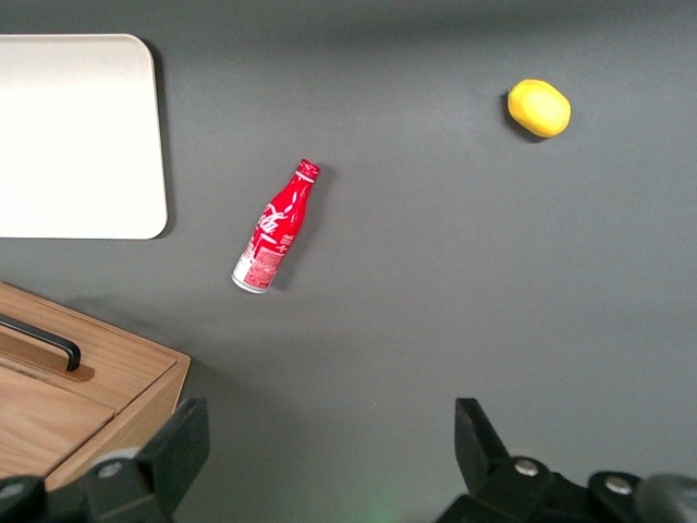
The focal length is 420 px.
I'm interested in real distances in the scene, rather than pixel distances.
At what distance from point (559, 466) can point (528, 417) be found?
9.9 centimetres

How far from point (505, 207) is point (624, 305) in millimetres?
223

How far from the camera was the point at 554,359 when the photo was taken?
1.998ft

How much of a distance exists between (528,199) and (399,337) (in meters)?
0.26

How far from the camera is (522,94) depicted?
1.629ft

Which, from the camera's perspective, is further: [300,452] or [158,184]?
[300,452]

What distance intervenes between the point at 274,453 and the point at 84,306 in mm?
370

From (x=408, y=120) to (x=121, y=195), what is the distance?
41.3 cm

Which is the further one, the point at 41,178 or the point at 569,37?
the point at 41,178

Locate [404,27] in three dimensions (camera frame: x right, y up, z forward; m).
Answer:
(0.065, 0.298, 0.530)

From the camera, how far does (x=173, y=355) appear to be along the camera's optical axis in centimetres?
61.7

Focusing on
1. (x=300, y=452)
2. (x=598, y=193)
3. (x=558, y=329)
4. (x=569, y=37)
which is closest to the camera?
(x=569, y=37)

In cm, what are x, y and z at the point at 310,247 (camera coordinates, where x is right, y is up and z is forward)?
(-6.0, 2.0, 59.4)

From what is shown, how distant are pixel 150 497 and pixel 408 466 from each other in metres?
0.65

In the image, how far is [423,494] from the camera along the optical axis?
2.181ft

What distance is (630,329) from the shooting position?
0.59 metres

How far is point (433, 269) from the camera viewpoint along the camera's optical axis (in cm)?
59.1

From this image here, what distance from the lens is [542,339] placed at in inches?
23.78

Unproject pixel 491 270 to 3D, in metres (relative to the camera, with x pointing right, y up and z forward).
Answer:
(0.193, -0.012, 0.587)

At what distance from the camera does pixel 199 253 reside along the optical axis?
1.980ft

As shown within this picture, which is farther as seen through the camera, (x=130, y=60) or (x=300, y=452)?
(x=300, y=452)

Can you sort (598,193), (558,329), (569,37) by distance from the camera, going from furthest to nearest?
(558,329)
(598,193)
(569,37)

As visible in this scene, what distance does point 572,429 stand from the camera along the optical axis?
0.63 m
